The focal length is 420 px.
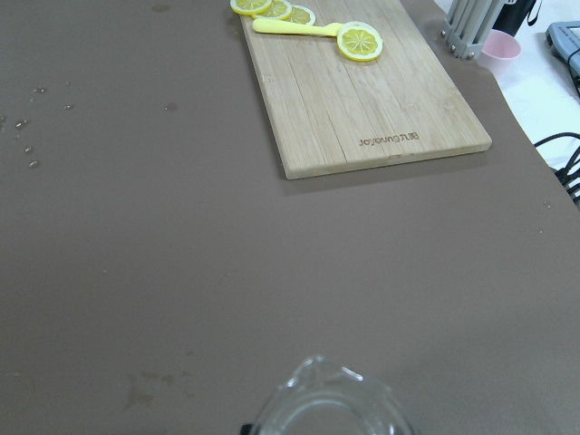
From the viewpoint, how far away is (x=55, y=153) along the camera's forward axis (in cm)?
44.1

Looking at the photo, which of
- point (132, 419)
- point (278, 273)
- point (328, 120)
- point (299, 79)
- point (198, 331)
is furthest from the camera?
point (299, 79)

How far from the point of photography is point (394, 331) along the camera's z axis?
0.361 metres

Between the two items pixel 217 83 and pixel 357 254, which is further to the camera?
pixel 217 83

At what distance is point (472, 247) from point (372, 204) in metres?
0.106

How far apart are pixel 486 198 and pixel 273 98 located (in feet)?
0.861

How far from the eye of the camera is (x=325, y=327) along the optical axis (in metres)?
0.358

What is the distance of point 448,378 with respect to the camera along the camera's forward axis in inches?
13.48

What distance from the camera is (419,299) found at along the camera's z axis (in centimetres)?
37.9

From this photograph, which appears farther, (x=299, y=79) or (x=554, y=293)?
(x=299, y=79)

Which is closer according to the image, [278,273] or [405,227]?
[278,273]

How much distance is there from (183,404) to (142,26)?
49.1cm

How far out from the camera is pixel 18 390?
31.4cm

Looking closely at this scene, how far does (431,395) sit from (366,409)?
55 mm

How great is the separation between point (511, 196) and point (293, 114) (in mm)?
256

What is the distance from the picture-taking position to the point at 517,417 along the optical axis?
1.081ft

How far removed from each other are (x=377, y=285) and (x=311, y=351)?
0.087m

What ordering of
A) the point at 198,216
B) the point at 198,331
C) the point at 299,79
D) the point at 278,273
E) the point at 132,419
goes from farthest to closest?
the point at 299,79 → the point at 198,216 → the point at 278,273 → the point at 198,331 → the point at 132,419

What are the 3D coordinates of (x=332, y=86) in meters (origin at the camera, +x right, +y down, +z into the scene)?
(0.050, -0.157, 0.508)

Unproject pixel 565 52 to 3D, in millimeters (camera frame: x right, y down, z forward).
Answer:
(487, -292, 742)

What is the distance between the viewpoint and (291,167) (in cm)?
43.5

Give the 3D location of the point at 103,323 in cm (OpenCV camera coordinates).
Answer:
(-15.5, 8.9, 34.7)

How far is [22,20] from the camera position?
0.562 metres
